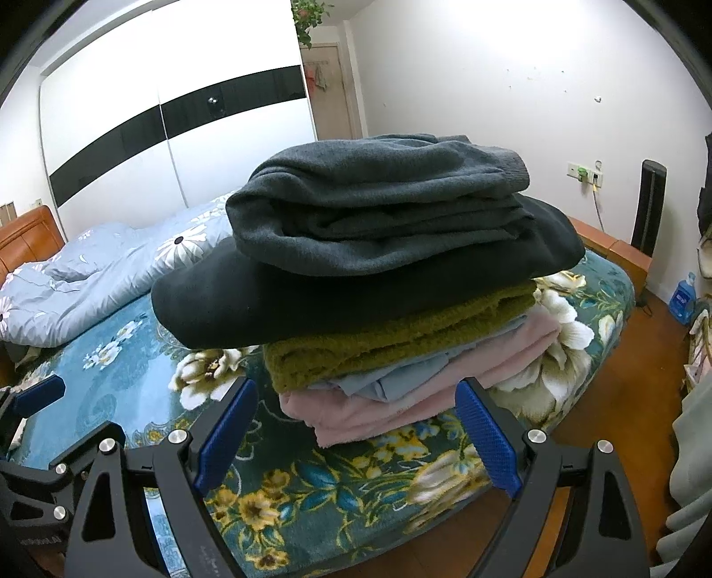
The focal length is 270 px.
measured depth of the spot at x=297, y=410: 22 cm.
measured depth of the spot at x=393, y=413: 23 cm.
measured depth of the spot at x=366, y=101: 274 cm.
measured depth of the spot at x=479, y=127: 163 cm.
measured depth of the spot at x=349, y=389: 22 cm.
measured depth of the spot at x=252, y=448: 25 cm.
